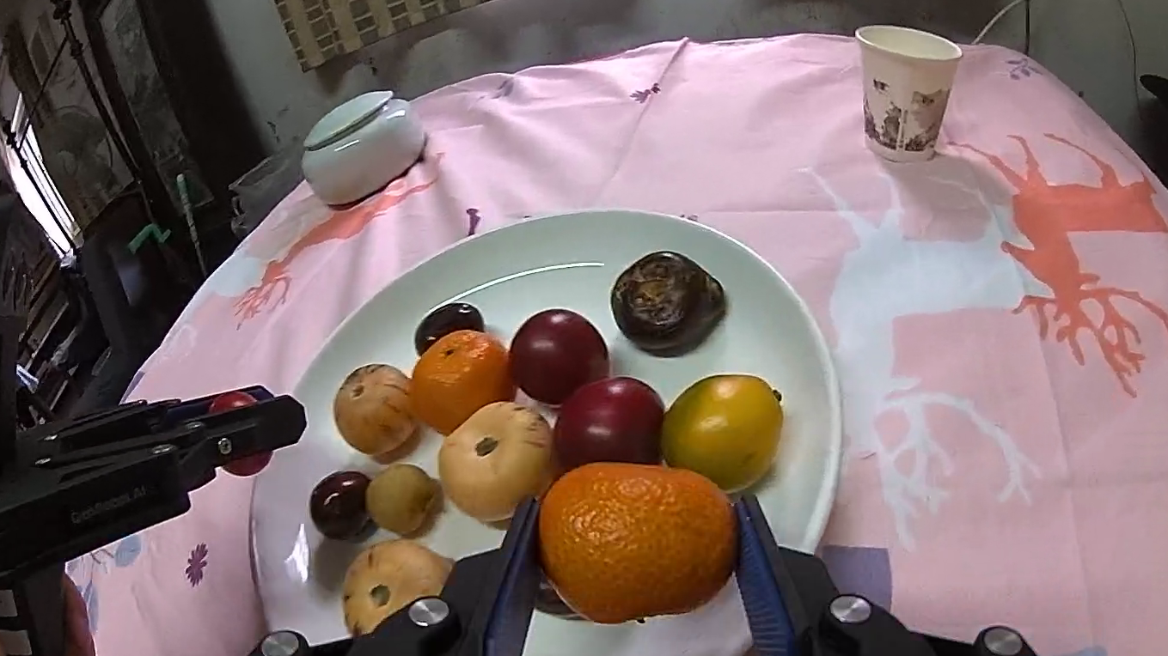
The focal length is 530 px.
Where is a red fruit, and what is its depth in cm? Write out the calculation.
Position in the image: (555, 349)
Edges: (514, 379), (597, 330)
Apparent size = sqrt((597 - 514)**2 + (379 - 330)**2) = 96 px
Physical size ~ 3.8 cm
Depth = focal length * physical size / apparent size = 530 * 3.8 / 96 = 21.0 cm
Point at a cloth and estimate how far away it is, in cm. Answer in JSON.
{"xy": [1080, 453], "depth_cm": 15.2}
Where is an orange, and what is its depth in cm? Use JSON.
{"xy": [632, 538], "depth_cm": 10.3}
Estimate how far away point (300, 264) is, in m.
0.403
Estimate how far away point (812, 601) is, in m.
0.080
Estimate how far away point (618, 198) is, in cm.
33.8
